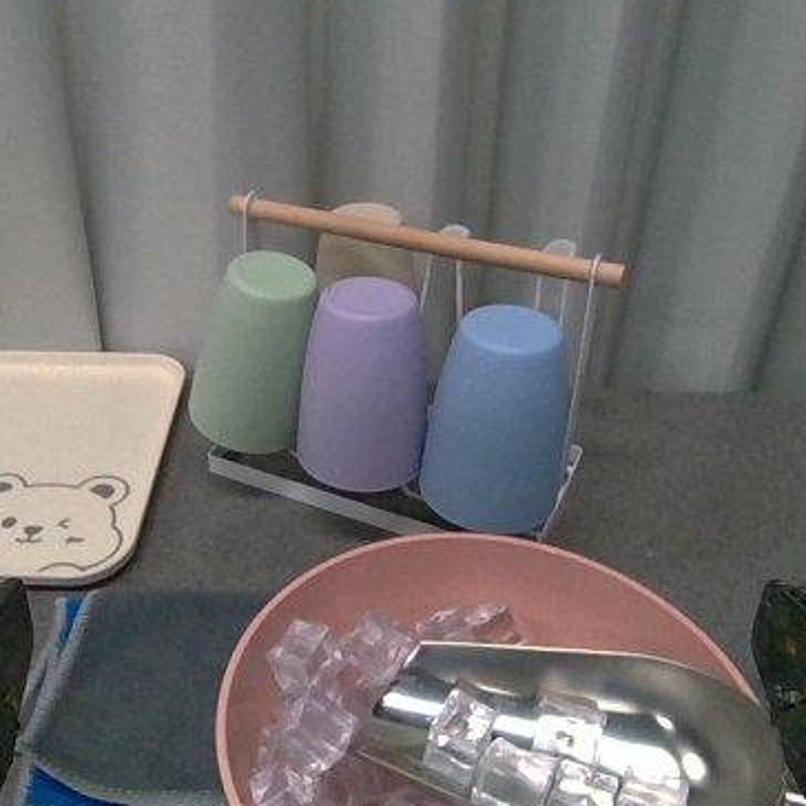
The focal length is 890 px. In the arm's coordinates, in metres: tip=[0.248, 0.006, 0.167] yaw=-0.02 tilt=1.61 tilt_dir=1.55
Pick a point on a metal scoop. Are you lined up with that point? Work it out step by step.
Metal scoop: at (592, 749)
Spot straight below the gripper: below the picture
Gap right in the picture ≈ 0.092 m
Gap up in the picture ≈ 0.145 m
Picture right, in the arm's axes = (cos(yaw), sin(yaw)) = (cos(-0.02), sin(-0.02)) = (1.000, -0.020)
Picture up, in the arm's axes = (-sin(yaw), cos(yaw)) = (0.020, 1.000)
Move = gap right × picture right + gap up × picture up = 0.092 × (1.000, -0.020) + 0.145 × (0.020, 1.000) = (0.095, 0.143) m
Goal = tip + move = (0.248, 0.006) + (0.095, 0.143) = (0.343, 0.149) m
Length of the move = √(0.095² + 0.143²) = 0.172 m
Lined up (within 0.02 m)? 0.172 ≥ 0.02, so no
